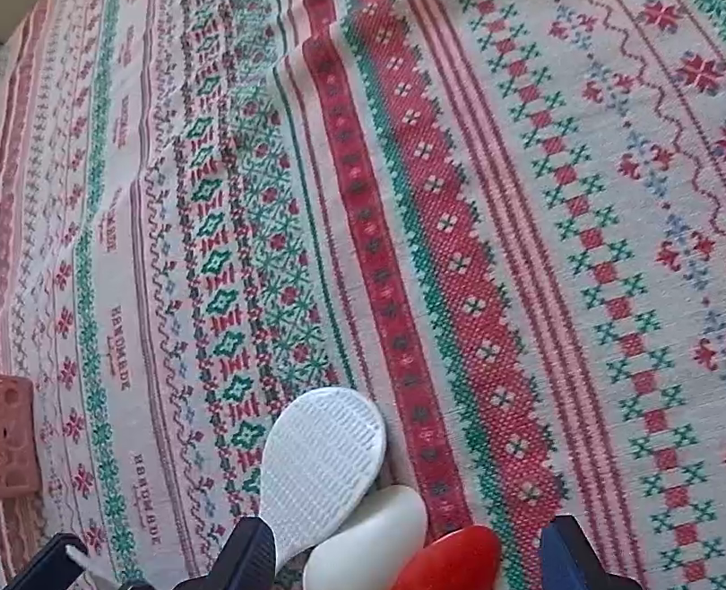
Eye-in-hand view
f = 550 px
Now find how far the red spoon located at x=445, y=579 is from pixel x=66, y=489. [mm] 214
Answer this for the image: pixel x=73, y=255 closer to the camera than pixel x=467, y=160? no
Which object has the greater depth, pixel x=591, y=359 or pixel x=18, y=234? pixel x=18, y=234
